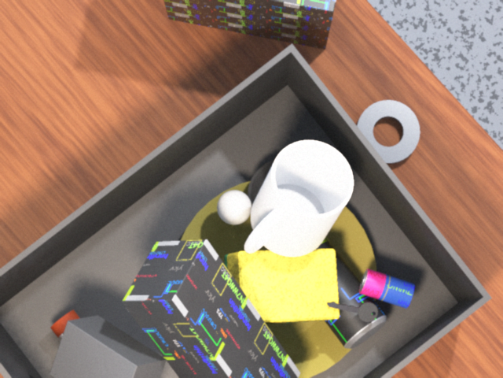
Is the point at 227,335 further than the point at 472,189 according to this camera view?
No

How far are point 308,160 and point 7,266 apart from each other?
0.999 ft

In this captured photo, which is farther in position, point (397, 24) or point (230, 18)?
point (397, 24)

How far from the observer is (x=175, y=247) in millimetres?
1709

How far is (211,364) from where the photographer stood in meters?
1.706

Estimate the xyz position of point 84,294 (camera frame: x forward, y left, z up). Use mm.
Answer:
(1917, 174, -109)

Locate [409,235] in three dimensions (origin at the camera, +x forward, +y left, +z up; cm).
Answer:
(189.4, -16.2, -4.8)

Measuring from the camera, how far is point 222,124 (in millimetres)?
1853

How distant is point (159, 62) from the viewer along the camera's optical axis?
1.941 metres

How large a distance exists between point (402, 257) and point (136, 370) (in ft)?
1.175

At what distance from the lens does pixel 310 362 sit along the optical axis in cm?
189.1

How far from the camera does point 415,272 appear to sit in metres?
1.918

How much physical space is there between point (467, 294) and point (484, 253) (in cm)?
13.3

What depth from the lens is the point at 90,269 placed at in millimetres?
1919

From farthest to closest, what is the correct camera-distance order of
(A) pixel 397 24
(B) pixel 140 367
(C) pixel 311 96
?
1. (A) pixel 397 24
2. (C) pixel 311 96
3. (B) pixel 140 367

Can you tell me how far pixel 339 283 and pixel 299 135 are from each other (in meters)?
0.175

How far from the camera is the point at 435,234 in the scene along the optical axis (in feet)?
5.589
